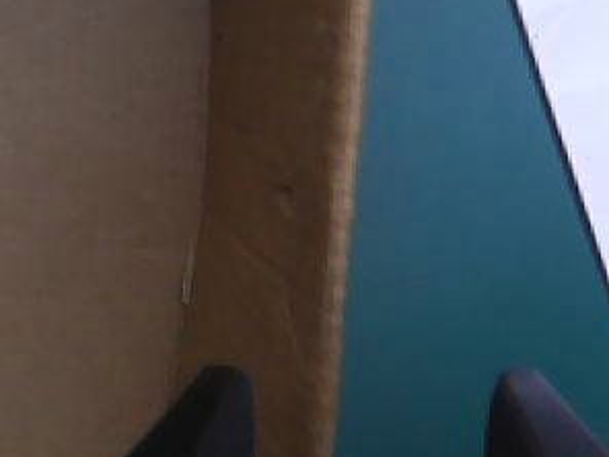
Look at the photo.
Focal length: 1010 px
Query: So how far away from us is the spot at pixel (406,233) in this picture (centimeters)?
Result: approx. 27.2 centimeters
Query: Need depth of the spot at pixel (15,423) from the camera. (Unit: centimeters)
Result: approx. 25.4 centimeters
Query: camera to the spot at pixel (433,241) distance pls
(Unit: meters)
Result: approx. 0.274 meters
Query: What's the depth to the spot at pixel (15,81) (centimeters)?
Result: approx. 24.1 centimeters
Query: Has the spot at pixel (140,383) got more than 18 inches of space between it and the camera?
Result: no
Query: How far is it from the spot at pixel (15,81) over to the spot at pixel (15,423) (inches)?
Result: approx. 3.2 inches
